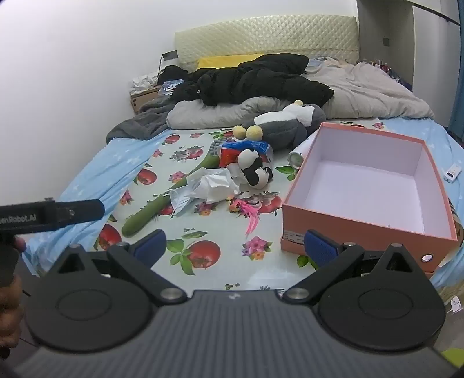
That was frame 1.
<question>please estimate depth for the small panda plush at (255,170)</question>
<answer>21 inches</answer>
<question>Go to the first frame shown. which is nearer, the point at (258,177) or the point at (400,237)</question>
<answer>the point at (400,237)</answer>
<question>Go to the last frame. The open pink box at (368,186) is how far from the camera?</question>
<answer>19 inches</answer>
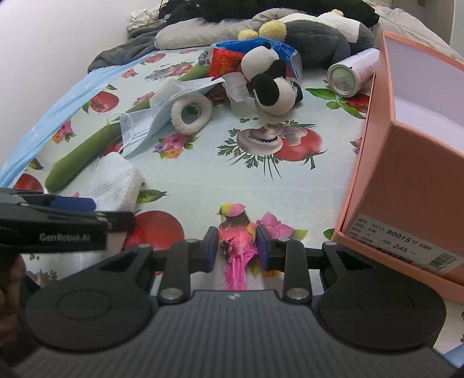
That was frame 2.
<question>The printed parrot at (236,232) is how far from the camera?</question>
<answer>5 inches</answer>
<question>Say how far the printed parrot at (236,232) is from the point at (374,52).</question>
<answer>18 inches</answer>
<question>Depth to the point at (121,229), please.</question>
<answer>7 inches</answer>
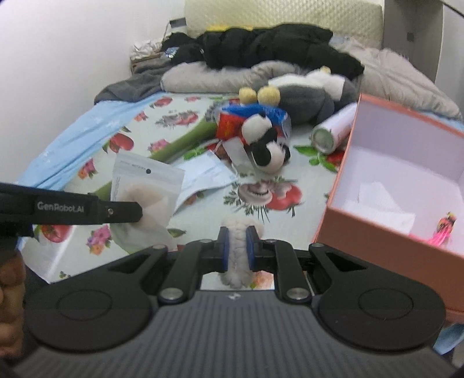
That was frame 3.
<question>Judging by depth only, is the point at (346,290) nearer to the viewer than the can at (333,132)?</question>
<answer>yep</answer>
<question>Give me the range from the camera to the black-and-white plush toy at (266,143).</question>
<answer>14 inches</answer>
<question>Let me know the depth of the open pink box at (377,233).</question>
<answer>5 inches</answer>
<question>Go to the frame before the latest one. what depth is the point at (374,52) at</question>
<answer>13 inches</answer>
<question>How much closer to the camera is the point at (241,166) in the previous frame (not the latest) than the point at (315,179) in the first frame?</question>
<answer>12 inches</answer>
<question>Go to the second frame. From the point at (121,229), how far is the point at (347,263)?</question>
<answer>7 inches</answer>
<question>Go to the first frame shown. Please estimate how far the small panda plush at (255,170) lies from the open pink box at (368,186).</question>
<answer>12 inches</answer>
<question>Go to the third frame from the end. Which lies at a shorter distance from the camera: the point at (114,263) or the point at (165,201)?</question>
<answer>the point at (114,263)</answer>
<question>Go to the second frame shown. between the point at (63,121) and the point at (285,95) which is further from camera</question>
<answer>the point at (63,121)</answer>
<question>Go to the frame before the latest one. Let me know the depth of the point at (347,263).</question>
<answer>3 inches</answer>
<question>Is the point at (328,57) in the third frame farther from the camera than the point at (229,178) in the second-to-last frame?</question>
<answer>yep</answer>
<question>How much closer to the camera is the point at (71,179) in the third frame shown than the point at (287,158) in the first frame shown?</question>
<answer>11 inches</answer>
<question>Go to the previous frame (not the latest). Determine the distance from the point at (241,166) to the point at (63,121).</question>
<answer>20 inches</answer>
